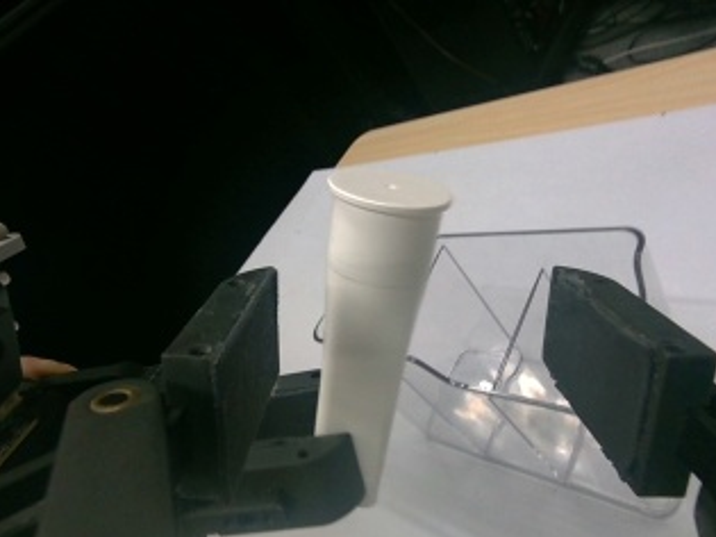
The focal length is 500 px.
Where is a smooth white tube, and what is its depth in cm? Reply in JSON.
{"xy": [389, 205], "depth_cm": 9.8}
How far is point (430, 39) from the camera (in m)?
1.36
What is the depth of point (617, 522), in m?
0.20
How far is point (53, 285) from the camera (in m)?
0.93
